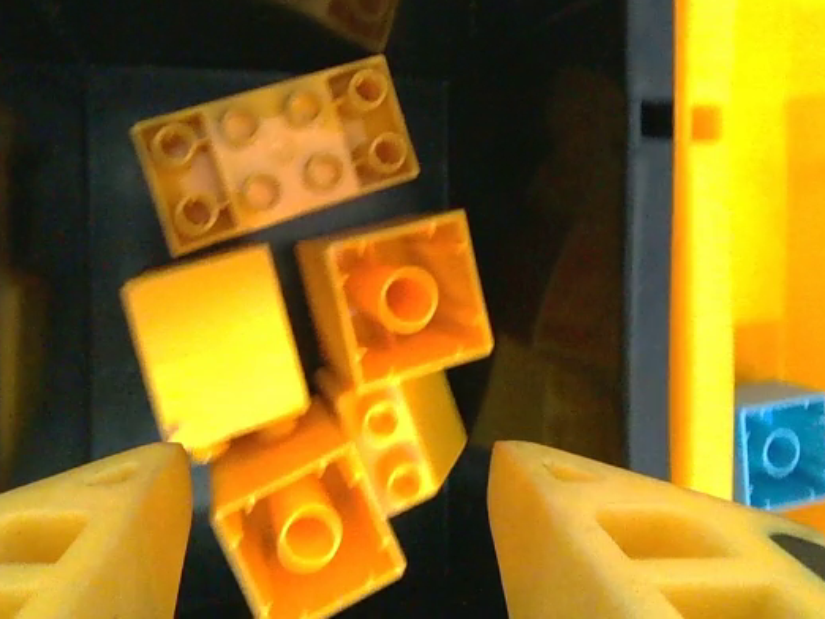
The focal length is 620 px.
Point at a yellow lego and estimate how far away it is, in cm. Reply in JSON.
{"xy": [207, 319], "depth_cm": 13.5}
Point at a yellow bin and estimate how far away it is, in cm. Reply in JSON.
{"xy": [762, 2], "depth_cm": 12.3}
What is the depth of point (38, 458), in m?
0.110
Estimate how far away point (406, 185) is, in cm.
17.7
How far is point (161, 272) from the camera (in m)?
0.135
